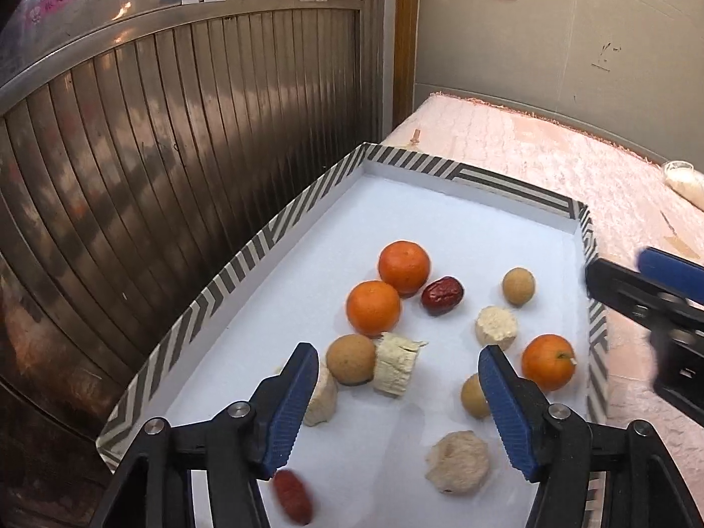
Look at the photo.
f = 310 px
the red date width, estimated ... 2.8 cm
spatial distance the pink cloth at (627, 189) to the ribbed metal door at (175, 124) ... 57.9 cm
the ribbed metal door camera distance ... 21.2 cm
